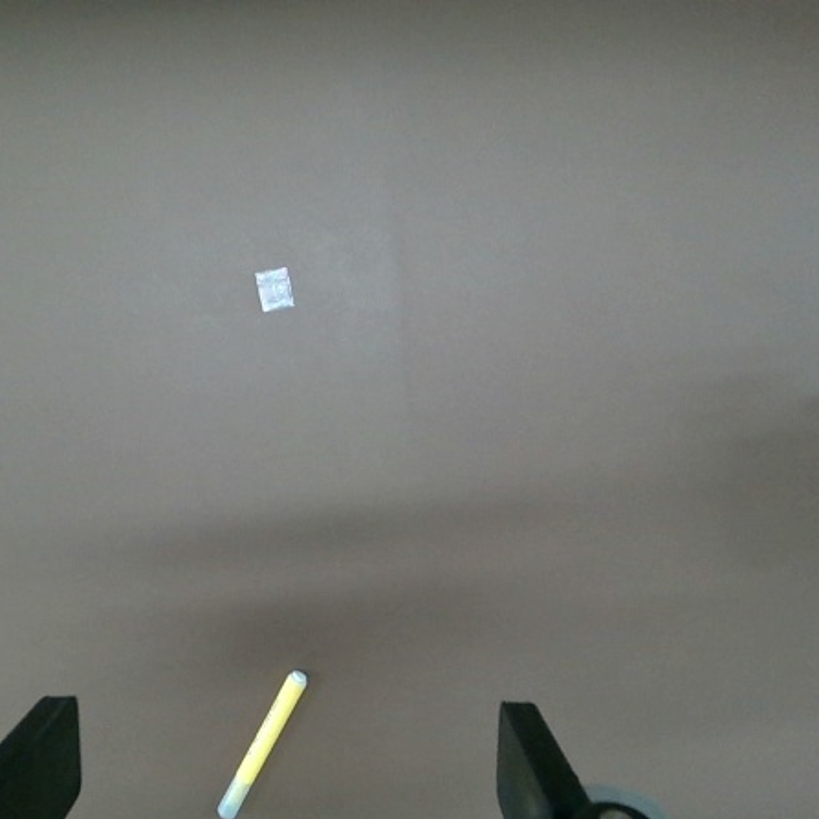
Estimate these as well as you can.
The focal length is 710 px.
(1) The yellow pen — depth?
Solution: Approx. 561 millimetres
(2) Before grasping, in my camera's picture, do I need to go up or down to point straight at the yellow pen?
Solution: Down
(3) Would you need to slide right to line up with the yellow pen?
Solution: No
